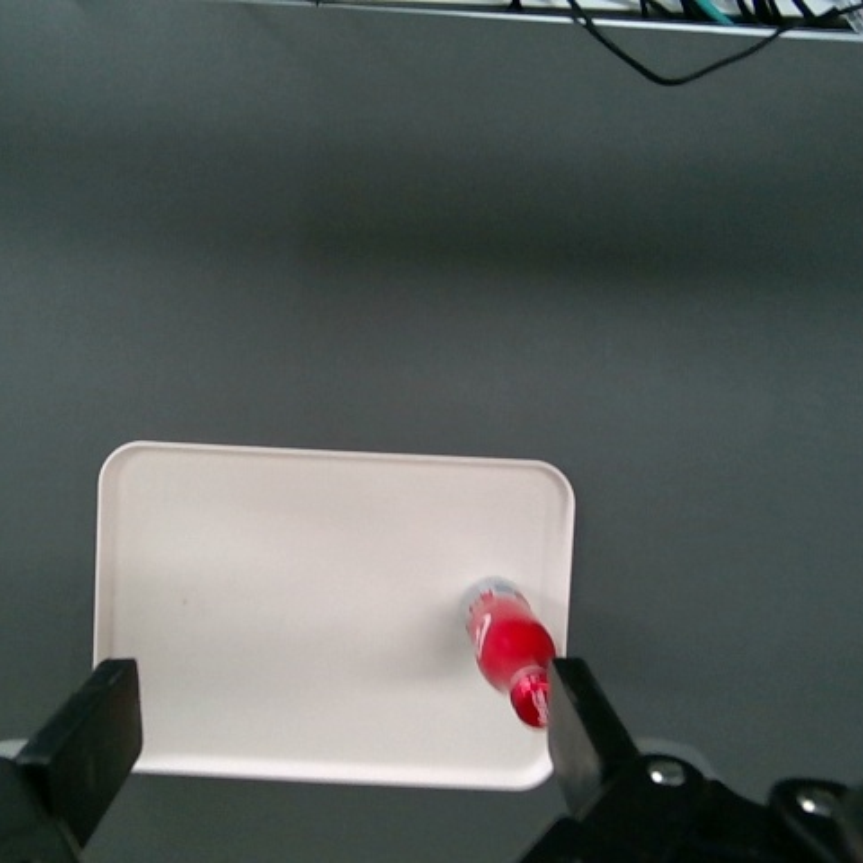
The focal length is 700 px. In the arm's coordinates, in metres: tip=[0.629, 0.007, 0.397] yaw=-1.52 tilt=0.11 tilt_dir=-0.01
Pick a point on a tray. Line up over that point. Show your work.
Tray: pixel (302, 594)
Where the gripper would land: (367, 492)
Offset right in the picture: about -0.053 m
Offset up in the picture: about -0.080 m
Picture right, in the arm's axes = (cos(yaw), sin(yaw)) = (cos(-1.52), sin(-1.52)) = (0.051, -0.999)
Picture up, in the arm's axes = (-sin(yaw), cos(yaw)) = (0.999, 0.051)
Move = offset right * picture right + offset up * picture up = -0.053 * (0.051, -0.999) + (-0.080) * (0.999, 0.051) = (-0.083, 0.049) m
Target = tip + move = (0.629, 0.007) + (-0.083, 0.049) = (0.546, 0.056) m
Distance to move = sqrt((-0.083)^2 + 0.049^2) = 0.096 m
Lined up to begin with (within 0.02 m)? 0.096 >= 0.02, so no
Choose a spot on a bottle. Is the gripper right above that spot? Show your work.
Bottle: pixel (511, 648)
Where the gripper would land: (367, 492)
Offset right in the picture: about 0.087 m
Offset up in the picture: about -0.083 m
Picture right, in the arm's axes = (cos(yaw), sin(yaw)) = (cos(-1.52), sin(-1.52)) = (0.051, -0.999)
Picture up, in the arm's axes = (-sin(yaw), cos(yaw)) = (0.999, 0.051)
Move = offset right * picture right + offset up * picture up = 0.087 * (0.051, -0.999) + (-0.083) * (0.999, 0.051) = (-0.078, -0.091) m
Target = tip + move = (0.629, 0.007) + (-0.078, -0.091) = (0.551, -0.084) m
Distance to move = sqrt((-0.078)^2 + (-0.091)^2) = 0.120 m
Lined up (within 0.02 m)? 0.120 >= 0.02, so no
